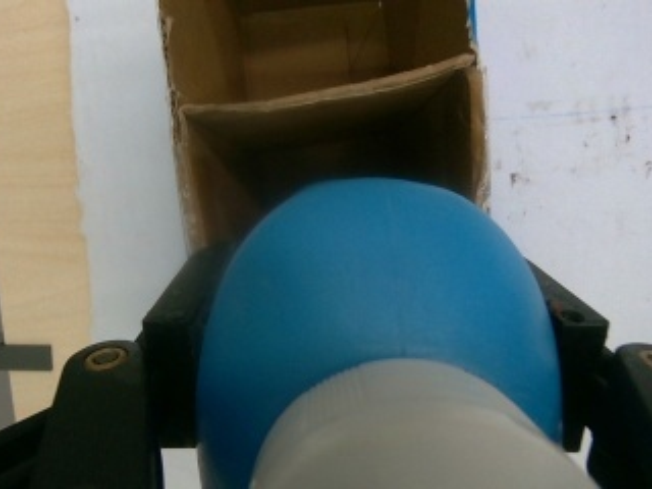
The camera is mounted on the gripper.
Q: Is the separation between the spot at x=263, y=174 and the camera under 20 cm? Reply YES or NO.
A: NO
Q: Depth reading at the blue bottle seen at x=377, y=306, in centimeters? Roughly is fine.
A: Approximately 7 cm.
